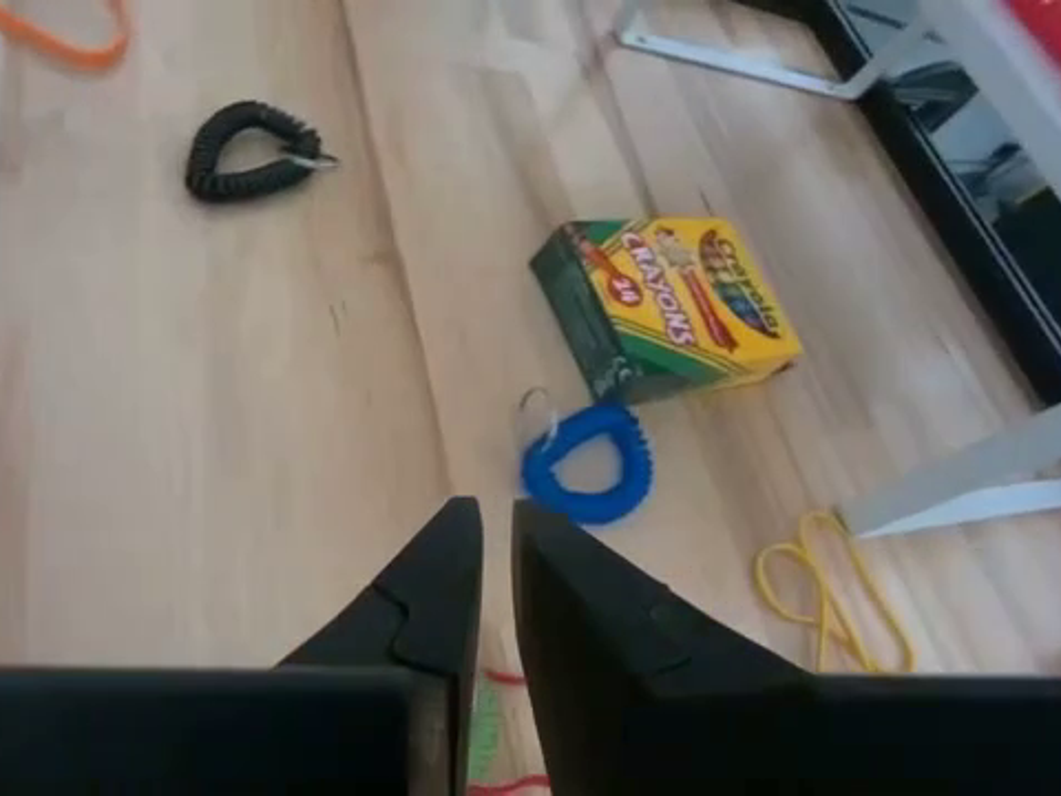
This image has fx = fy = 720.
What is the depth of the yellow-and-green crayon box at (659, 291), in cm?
29.3
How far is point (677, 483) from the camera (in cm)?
27.8
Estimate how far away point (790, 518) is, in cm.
29.2
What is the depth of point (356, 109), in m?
0.309
